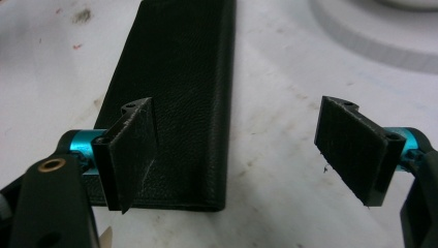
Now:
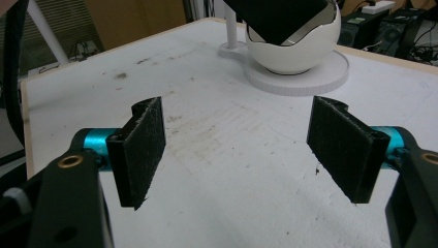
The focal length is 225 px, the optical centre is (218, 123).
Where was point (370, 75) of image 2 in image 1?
out of view
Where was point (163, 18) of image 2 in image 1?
out of view
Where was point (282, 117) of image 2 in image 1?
hidden
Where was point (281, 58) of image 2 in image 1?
out of view
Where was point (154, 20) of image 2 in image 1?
out of view
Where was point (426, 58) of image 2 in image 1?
out of view
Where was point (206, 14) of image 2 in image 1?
out of view
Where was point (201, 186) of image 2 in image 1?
out of view
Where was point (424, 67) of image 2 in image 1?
out of view
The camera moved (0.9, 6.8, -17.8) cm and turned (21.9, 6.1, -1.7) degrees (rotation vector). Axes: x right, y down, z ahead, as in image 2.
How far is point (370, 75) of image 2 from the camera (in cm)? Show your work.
In image 1: out of view, so can't triangulate
Depth by eye ~ 34.1 cm
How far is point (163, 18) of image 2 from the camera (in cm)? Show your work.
In image 1: out of view, so can't triangulate
Depth by eye ~ 165.2 cm
